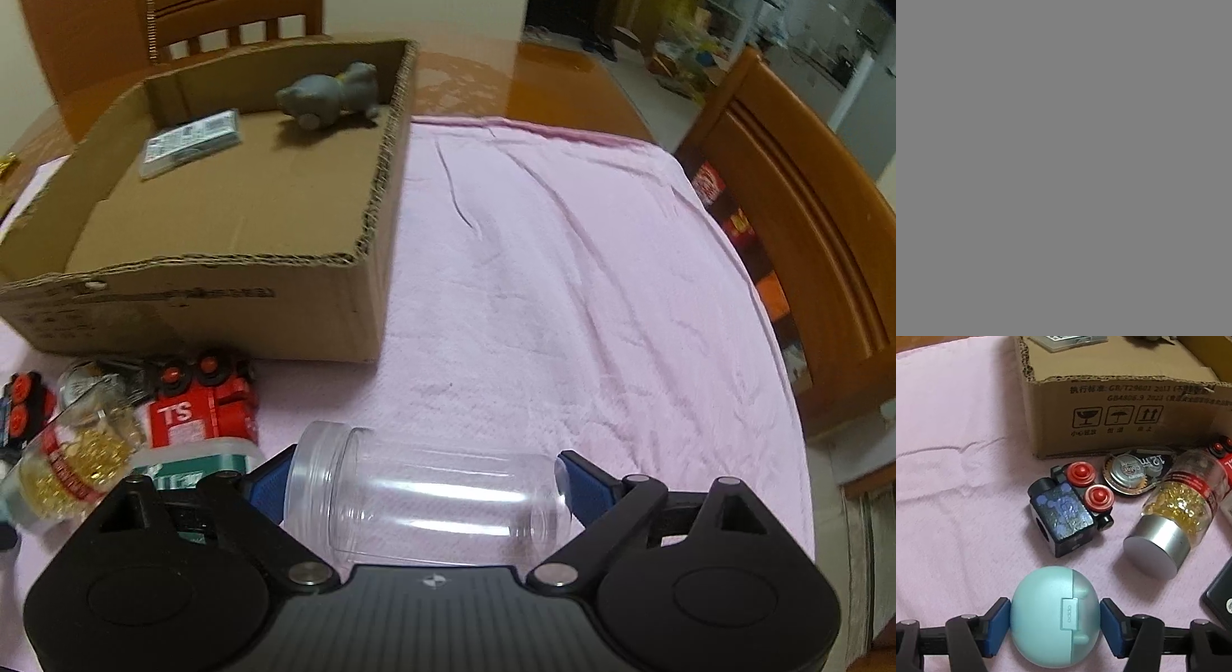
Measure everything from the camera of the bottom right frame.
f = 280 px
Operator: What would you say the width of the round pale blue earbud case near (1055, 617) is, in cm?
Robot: 4.7 centimeters.
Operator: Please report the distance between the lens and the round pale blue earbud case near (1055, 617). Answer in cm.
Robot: 13.3 centimeters.
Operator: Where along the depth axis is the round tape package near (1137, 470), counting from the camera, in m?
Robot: 0.197 meters.
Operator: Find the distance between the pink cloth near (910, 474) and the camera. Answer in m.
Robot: 0.201 meters.
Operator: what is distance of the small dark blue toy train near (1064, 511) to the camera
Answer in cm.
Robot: 16.3 centimeters.
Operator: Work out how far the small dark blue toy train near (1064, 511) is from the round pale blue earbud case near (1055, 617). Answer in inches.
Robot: 2.5 inches.
